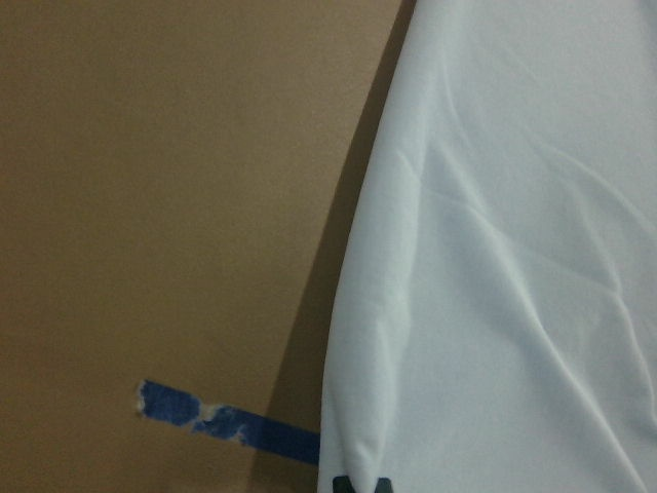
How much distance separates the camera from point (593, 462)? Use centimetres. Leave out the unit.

23.1

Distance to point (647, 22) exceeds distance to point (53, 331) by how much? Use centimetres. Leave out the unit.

15.5

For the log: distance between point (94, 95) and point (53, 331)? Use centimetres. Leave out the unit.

7.2

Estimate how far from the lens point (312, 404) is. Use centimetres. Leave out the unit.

17.0

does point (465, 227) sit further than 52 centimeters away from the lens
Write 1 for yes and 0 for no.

0

